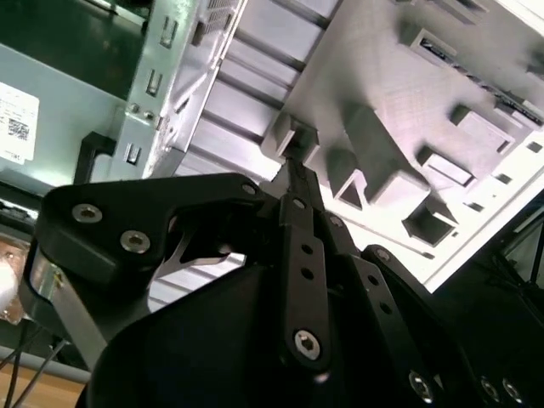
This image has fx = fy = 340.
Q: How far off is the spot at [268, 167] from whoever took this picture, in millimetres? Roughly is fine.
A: about 351mm
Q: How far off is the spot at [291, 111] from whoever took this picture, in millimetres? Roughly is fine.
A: about 314mm
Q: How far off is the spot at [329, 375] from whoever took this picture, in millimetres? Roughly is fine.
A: about 64mm
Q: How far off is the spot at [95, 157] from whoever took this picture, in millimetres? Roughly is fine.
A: about 167mm
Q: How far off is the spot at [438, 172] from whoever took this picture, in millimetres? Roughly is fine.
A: about 326mm
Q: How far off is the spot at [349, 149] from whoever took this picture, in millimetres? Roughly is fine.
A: about 330mm
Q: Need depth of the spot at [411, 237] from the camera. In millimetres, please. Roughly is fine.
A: about 337mm
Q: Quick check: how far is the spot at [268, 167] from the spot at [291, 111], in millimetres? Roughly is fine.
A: about 65mm
